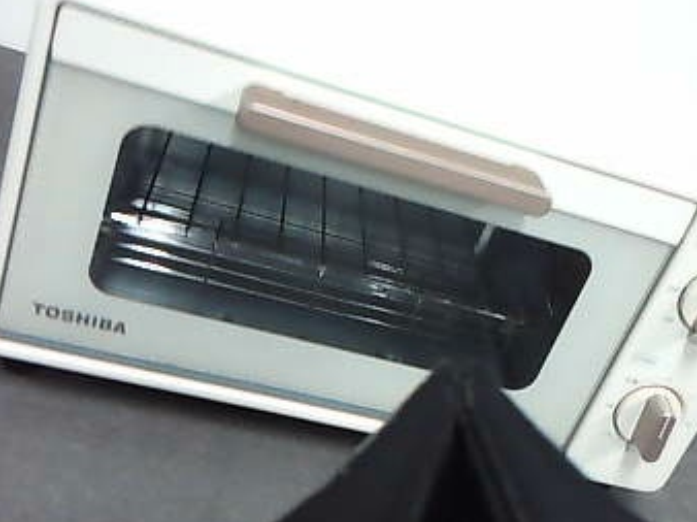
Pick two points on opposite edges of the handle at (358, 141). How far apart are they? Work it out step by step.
True span ≈ 13.4 cm
Endpoints: (239, 104), (548, 200)
Span in pixels = sqrt((548 - 239)^2 + (200 - 104)^2) = 324 px
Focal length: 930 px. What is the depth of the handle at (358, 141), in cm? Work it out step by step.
Distance from the camera = focal length * true span / span in pixels = 930 * 13.4 / 324 = 38.5 cm
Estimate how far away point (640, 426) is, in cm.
49.4
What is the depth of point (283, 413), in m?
0.467
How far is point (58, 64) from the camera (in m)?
0.371
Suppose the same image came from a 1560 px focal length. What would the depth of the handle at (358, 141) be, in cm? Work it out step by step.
Distance from the camera = focal length * true span / span in pixels = 1560 * 13.4 / 324 = 64.5 cm
